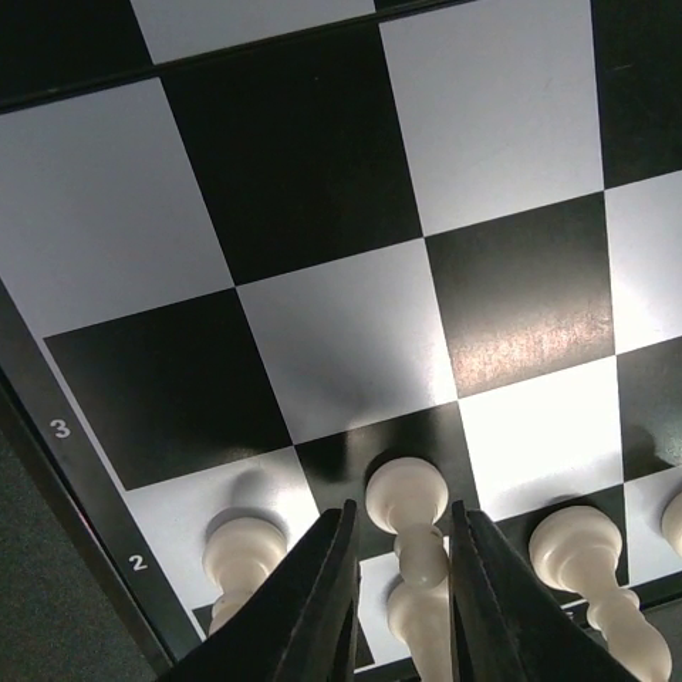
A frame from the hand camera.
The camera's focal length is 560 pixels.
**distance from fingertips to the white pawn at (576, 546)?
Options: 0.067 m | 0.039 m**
0.039 m

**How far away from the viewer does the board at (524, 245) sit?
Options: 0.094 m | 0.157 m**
0.094 m

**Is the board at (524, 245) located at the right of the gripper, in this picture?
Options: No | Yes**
Yes

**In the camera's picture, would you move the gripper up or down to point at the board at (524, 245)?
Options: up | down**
up

